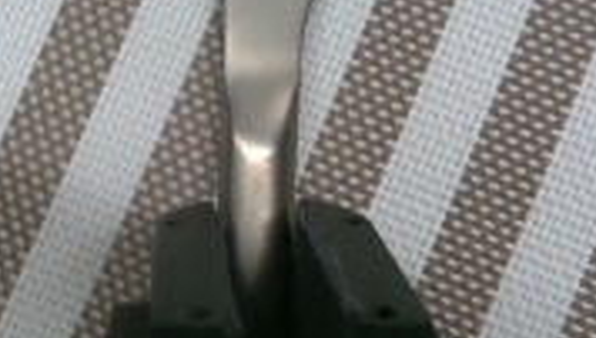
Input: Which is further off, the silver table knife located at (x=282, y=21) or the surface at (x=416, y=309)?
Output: The silver table knife located at (x=282, y=21)
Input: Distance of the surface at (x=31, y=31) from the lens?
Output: 11.2 cm
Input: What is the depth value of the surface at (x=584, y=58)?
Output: 12.2 cm
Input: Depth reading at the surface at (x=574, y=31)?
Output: 12.2 cm
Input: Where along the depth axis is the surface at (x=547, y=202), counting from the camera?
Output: 11.8 cm
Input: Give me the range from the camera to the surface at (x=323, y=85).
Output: 11.5 cm
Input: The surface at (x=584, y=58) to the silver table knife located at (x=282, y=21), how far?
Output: 5.2 cm
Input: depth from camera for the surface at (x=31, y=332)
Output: 10.6 cm
